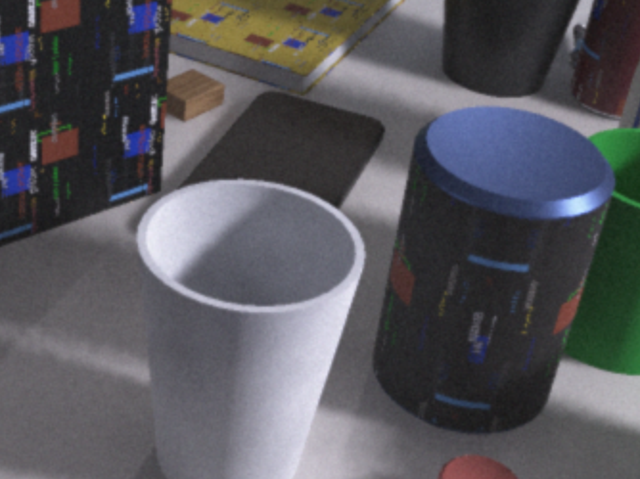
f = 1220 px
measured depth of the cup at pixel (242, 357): 38 centimeters
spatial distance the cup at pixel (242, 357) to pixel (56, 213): 20 centimeters
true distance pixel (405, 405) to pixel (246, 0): 36 centimeters
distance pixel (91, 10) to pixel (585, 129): 32 centimeters
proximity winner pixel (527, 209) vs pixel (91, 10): pixel (527, 209)
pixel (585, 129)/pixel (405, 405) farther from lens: pixel (585, 129)
